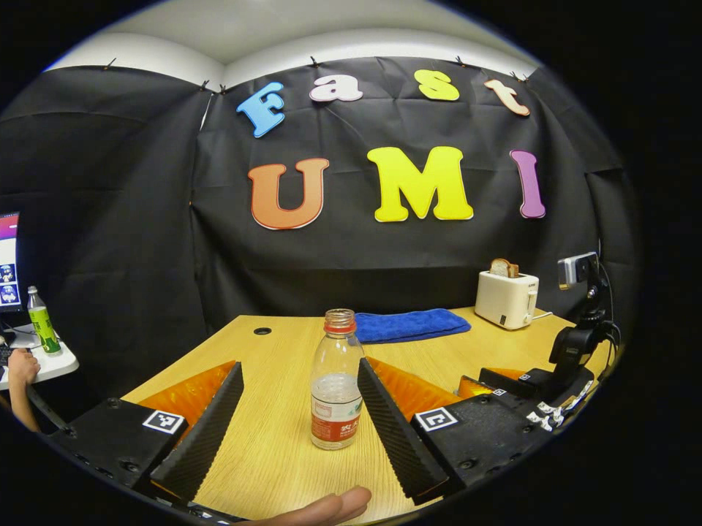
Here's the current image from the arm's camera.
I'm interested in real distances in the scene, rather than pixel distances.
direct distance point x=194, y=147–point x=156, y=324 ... 0.79 m
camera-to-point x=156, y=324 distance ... 0.53 m
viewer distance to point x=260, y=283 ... 0.73 m
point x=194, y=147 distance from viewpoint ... 0.67 m
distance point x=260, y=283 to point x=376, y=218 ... 0.45 m
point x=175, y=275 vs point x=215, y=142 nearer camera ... Point x=175, y=275
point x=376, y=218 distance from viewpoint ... 0.69 m
